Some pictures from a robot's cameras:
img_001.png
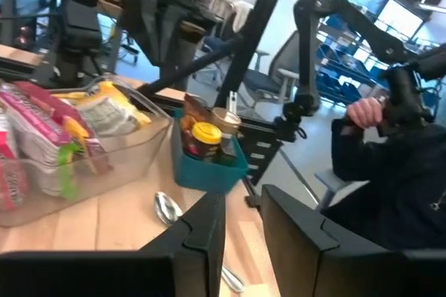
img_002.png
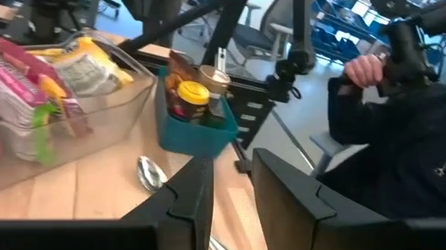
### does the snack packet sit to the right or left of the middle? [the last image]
Left

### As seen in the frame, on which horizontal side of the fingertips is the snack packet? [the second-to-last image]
Left

